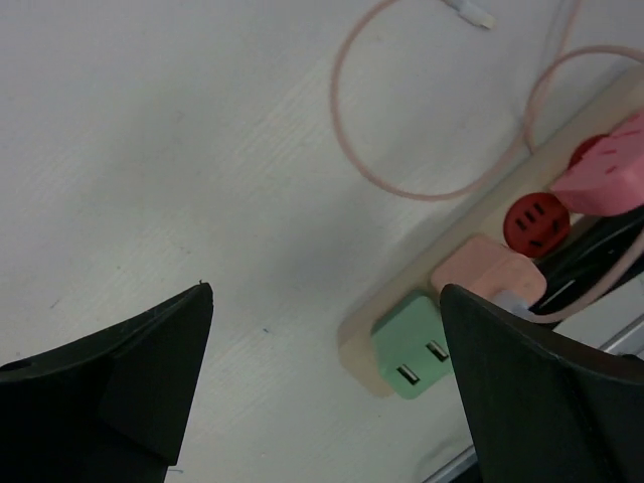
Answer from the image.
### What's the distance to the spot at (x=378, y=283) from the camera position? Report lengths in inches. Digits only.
10.1

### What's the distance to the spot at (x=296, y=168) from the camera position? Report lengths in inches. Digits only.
9.5

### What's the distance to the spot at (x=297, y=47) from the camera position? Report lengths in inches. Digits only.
9.0

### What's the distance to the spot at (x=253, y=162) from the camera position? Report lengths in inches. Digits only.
9.5

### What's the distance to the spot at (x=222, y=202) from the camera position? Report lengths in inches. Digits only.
9.7

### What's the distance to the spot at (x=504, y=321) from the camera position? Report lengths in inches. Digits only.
4.3

